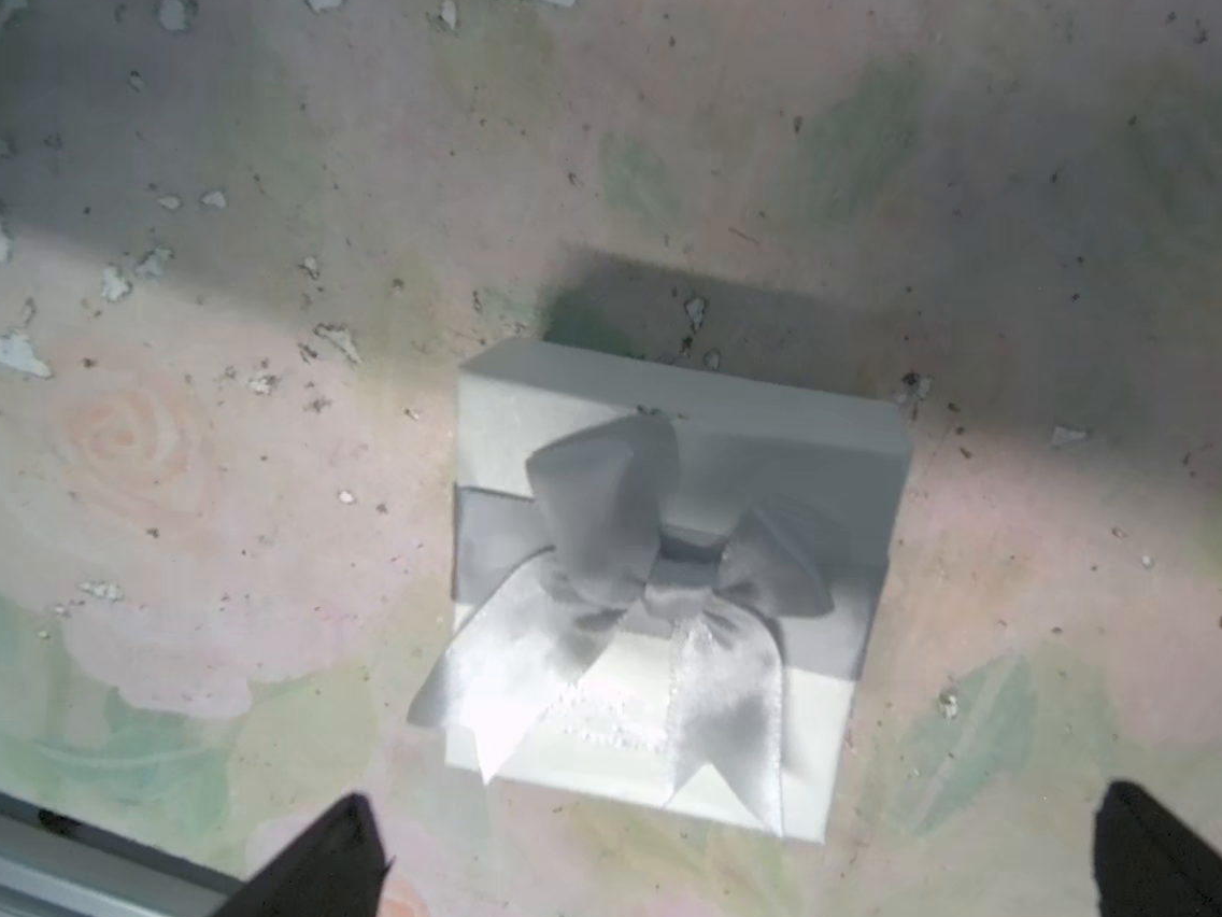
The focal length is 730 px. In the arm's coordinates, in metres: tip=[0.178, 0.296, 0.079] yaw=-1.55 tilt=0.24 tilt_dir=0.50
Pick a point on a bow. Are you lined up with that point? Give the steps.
Bow: at (722, 589)
Going straight down, the gripper lands at: (742, 692)
Offset right in the picture: about -0.004 m
Offset up in the picture: about 0.017 m
Picture right, in the arm's axes = (cos(yaw), sin(yaw)) = (cos(-1.55), sin(-1.55)) = (0.021, -1.000)
Picture up, in the arm's axes = (-sin(yaw), cos(yaw)) = (1.000, 0.021)
Move = offset right * picture right + offset up * picture up = -0.004 * (0.021, -1.000) + 0.017 * (1.000, 0.021) = (0.017, 0.004) m
Goal = tip + move = (0.178, 0.296) + (0.017, 0.004) = (0.195, 0.300) m
Distance to move = sqrt(0.017^2 + 0.004^2) = 0.017 m
Lined up (within 0.02 m)? 0.017 < 0.02, so yes
